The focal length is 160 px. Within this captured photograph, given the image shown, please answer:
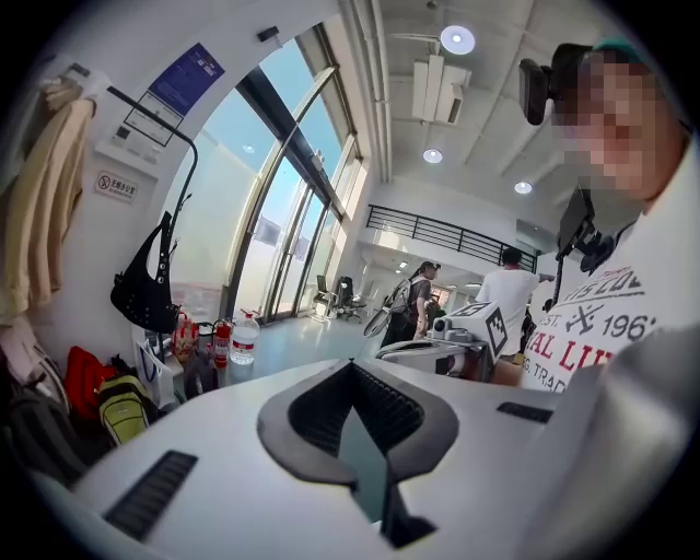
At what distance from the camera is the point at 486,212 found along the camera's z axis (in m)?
4.49

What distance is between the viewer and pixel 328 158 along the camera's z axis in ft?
9.47

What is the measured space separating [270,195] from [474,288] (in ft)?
22.42

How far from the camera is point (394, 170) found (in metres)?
4.91

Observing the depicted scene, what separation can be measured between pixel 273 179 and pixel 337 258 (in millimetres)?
2528

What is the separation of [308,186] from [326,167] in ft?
2.96

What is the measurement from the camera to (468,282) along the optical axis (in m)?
5.37

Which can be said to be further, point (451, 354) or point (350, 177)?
point (350, 177)

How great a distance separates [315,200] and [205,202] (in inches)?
77.75

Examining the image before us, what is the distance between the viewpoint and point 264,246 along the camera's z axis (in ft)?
6.56

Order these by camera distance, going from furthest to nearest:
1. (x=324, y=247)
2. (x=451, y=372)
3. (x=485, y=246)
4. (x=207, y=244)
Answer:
(x=485, y=246), (x=324, y=247), (x=207, y=244), (x=451, y=372)

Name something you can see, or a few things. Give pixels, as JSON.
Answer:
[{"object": "coat rack", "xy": [153, 117]}]

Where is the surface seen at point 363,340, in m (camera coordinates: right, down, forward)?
(0.255, 1.205, 3.146)

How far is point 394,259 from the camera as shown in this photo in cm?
572.9

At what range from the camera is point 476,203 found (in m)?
4.56

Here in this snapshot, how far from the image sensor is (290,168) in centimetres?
198.1

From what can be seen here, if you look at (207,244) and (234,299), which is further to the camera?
(234,299)

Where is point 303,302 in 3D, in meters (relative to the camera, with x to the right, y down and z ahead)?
(-1.013, 0.482, 3.440)
